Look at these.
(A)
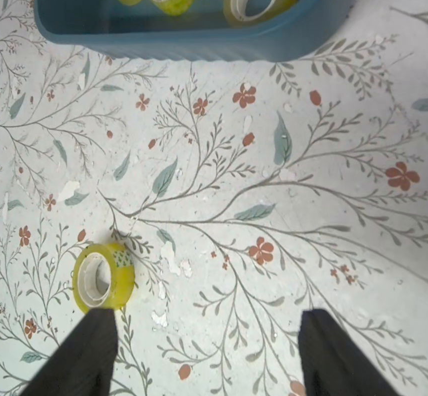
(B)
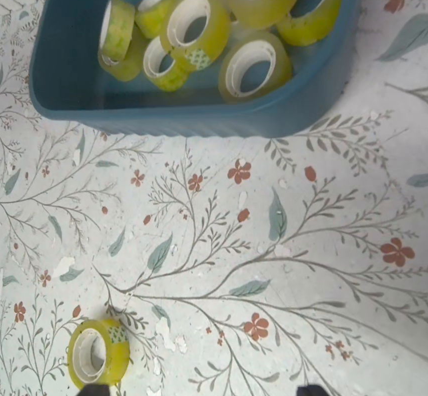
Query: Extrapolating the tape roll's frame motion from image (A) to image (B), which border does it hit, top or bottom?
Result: bottom
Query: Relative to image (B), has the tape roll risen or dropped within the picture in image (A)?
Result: risen
